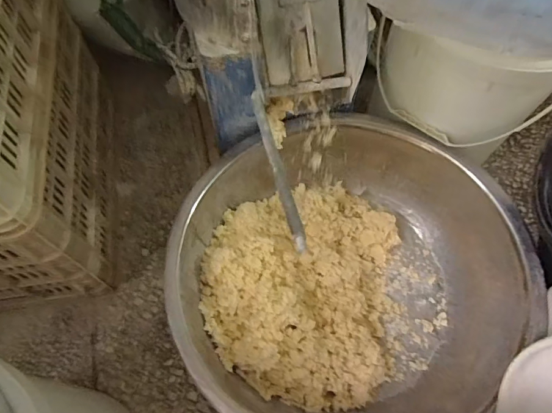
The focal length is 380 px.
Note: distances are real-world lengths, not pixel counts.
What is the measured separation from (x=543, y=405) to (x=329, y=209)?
42.7cm

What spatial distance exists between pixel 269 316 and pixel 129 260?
338 mm

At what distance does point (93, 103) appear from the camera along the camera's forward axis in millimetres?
749

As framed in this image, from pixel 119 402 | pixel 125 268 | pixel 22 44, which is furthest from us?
pixel 125 268

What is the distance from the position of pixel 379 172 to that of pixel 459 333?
325 millimetres

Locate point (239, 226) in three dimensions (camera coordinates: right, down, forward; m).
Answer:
(-0.066, 0.037, 0.688)

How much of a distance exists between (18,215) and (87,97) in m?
0.358

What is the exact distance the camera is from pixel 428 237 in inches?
29.28

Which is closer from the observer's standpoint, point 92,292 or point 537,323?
point 537,323

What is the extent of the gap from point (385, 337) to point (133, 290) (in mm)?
475

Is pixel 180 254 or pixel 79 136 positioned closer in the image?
pixel 180 254

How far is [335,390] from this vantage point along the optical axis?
23.77 inches

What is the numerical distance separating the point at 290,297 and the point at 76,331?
403mm

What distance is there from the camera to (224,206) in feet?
2.323

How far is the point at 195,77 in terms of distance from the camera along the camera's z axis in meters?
0.644

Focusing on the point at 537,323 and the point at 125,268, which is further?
the point at 125,268

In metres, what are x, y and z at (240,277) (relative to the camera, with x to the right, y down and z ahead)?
(-0.057, 0.115, 0.606)

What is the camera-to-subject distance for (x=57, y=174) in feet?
1.816

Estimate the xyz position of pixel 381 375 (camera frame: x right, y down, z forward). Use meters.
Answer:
(0.176, 0.284, 0.625)

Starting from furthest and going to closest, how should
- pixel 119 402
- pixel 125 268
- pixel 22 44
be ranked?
pixel 125 268 > pixel 119 402 > pixel 22 44

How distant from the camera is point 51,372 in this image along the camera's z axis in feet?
2.100

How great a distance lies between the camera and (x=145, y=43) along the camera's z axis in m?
0.837

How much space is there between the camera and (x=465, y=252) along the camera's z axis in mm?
701
